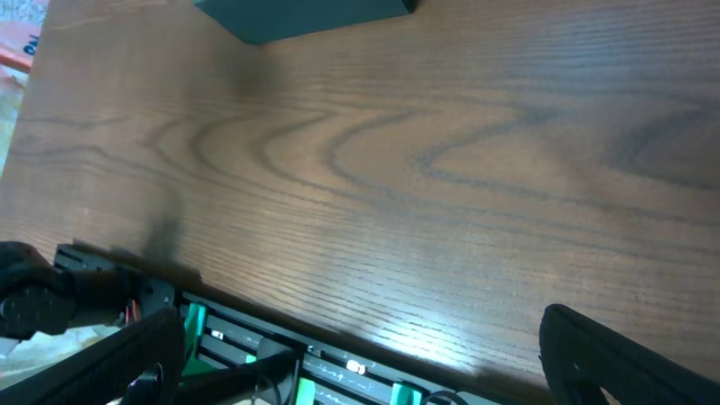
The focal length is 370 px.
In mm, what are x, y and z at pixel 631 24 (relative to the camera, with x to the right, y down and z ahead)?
(191, -123, 251)

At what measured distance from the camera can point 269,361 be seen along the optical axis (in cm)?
30.1

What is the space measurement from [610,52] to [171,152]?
1.579 ft

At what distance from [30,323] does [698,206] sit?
53.1cm

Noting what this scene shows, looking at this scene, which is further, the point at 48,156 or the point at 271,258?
the point at 48,156

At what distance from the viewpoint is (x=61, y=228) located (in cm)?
59.1

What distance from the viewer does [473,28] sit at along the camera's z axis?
0.306m

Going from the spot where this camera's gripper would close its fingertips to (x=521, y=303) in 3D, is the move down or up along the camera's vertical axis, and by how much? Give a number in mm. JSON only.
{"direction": "down", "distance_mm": 37}

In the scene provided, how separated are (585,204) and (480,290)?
94 millimetres

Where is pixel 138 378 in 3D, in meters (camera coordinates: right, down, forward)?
(-0.047, 0.039, 0.079)

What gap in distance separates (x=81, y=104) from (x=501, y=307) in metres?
0.726

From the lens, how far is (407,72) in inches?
12.96

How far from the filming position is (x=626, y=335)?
22.5cm

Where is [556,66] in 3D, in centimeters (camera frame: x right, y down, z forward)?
(14.9, -10.0, 27.0)

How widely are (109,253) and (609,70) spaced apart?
2.001ft

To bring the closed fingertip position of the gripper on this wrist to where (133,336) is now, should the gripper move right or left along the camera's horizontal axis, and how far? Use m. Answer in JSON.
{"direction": "left", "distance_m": 0.046}

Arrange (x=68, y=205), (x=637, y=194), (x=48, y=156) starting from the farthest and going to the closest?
(x=48, y=156) > (x=68, y=205) > (x=637, y=194)

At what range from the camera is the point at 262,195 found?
1.279 feet

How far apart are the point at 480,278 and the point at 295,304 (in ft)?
0.572

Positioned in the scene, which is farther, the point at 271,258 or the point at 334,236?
the point at 271,258

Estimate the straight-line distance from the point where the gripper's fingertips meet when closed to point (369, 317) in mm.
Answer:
225

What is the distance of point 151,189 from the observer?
0.489m

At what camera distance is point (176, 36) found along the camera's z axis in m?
0.518

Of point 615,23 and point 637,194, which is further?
point 615,23

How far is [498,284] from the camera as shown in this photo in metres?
0.265

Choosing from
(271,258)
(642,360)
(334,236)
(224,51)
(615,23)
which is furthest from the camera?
(224,51)

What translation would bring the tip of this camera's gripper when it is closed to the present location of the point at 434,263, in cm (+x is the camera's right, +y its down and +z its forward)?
(6.2, 1.5, 19.6)
